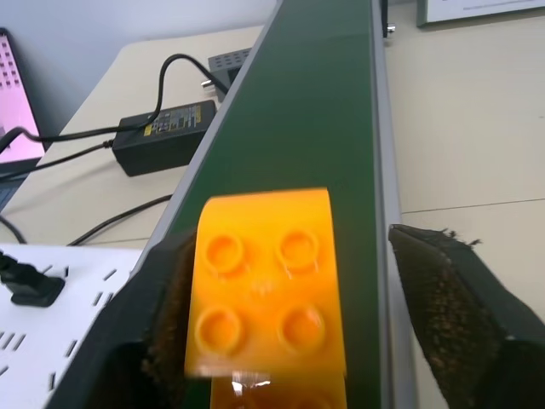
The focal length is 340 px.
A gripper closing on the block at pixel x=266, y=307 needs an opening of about 3.2 centimeters.
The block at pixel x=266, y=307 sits 7.3 centimeters from the camera.
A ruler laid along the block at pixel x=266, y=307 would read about 4.5 centimeters.
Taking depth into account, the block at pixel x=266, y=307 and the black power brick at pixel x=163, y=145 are 24.1 centimeters apart.
